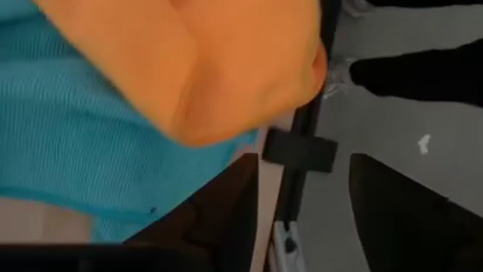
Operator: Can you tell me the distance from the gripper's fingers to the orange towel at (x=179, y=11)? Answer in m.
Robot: ~0.129 meters.
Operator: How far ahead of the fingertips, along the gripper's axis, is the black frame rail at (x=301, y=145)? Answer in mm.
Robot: ~157 millimeters.
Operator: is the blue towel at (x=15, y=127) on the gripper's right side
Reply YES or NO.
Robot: NO.
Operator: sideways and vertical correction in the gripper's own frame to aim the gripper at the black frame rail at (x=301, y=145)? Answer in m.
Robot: Right 0.009 meters; down 0.066 meters.
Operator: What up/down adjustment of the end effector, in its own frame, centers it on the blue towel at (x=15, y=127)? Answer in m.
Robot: Down 0.021 meters.
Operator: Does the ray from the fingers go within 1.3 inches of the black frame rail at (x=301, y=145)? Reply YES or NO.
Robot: NO.
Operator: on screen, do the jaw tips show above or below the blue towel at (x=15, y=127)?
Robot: Below.
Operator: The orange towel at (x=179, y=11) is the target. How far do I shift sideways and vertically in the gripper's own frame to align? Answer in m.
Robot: Left 0.061 meters; up 0.035 meters.
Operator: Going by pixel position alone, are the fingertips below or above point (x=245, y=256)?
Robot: Above.
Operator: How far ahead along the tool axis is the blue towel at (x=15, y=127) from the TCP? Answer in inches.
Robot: ~3.3 inches.
